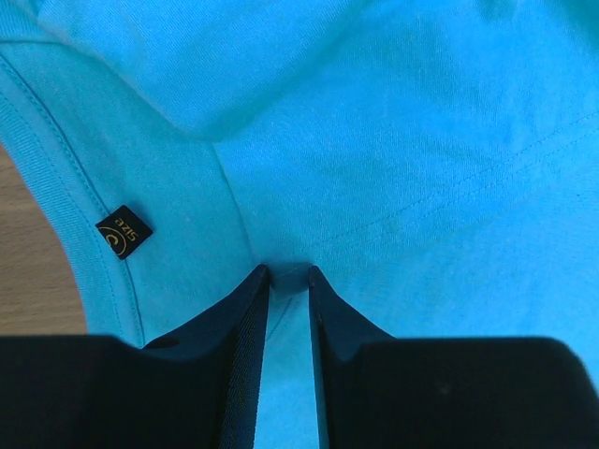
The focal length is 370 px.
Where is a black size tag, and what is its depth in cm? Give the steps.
Pixel: (125, 231)
Edge pixels: (108, 216), (138, 246)
Apparent size = √((138 - 108)² + (246 - 216)²) = 42 px
Real size ≈ 1.6 cm
Depth = focal length × real size / apparent size = 370 × 1.6 / 42 = 14.1 cm
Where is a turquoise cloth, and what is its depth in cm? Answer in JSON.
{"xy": [373, 141], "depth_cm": 13.5}
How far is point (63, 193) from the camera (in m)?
0.13
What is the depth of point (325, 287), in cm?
11.8
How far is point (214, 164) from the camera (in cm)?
13.4
